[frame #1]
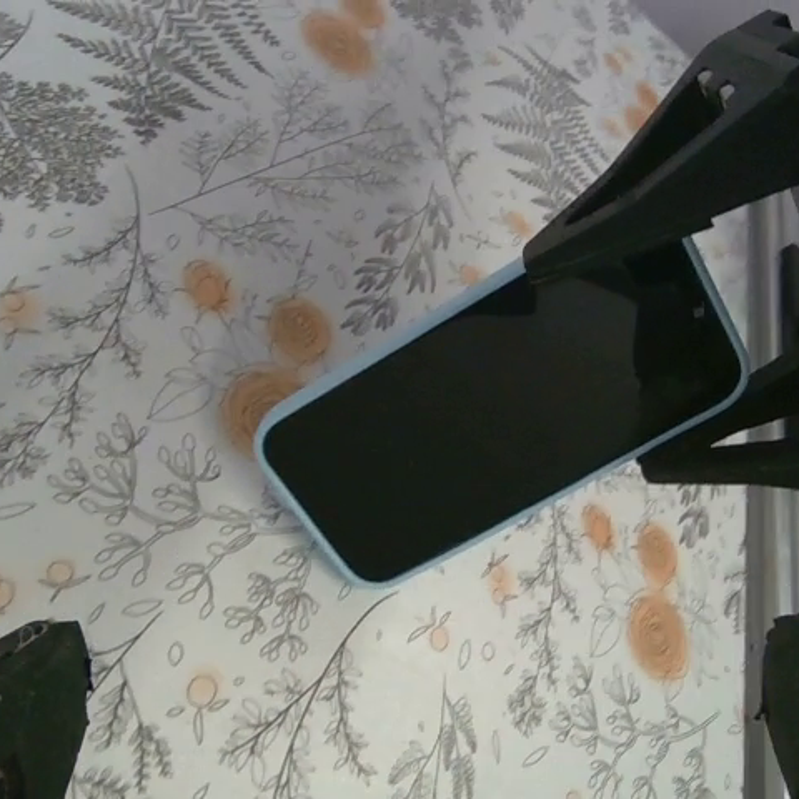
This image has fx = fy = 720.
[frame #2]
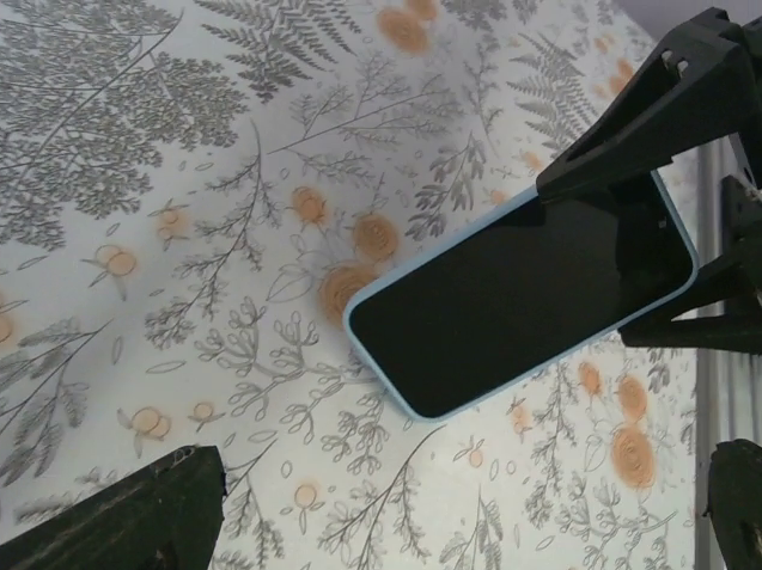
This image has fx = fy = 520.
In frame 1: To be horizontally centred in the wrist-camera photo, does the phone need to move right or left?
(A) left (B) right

A

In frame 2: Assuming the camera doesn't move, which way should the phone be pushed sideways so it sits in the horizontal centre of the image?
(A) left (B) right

A

